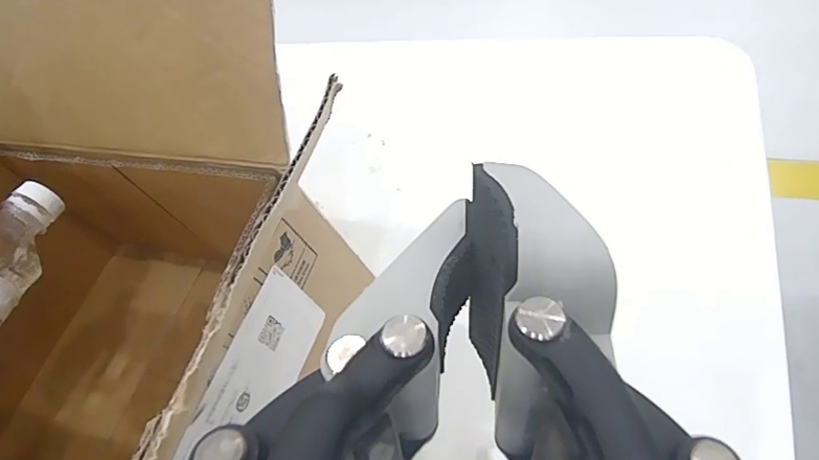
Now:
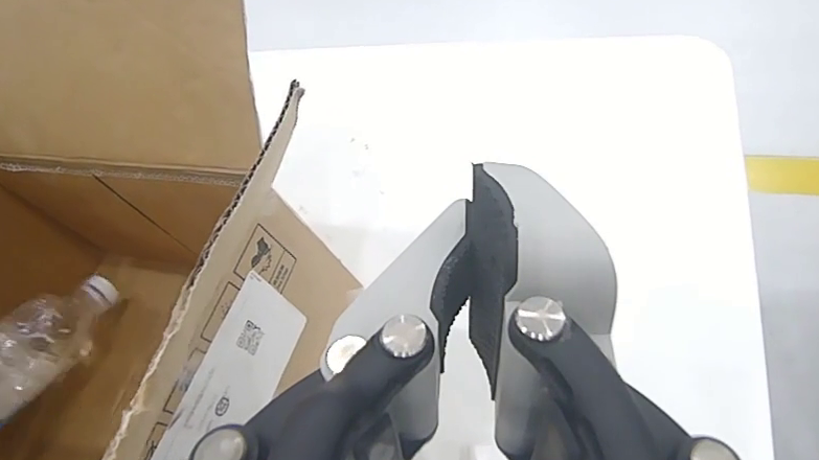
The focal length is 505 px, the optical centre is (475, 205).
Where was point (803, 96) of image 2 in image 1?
[817, 100]
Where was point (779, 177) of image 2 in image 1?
[788, 180]
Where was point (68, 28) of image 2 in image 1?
[91, 17]
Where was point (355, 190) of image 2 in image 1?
[371, 186]
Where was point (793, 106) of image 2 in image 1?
[807, 109]
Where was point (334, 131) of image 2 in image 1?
[350, 126]
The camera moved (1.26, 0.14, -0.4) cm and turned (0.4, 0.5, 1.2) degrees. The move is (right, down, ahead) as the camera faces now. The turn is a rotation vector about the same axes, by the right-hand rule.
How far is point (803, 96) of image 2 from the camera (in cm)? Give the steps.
In image 1: (817, 100)
Lens distortion: too large to triangulate
Estimated depth ≈ 117.5 cm
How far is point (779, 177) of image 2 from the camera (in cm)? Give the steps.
In image 1: (788, 180)
Lens distortion: too large to triangulate
Estimated depth ≈ 107.5 cm
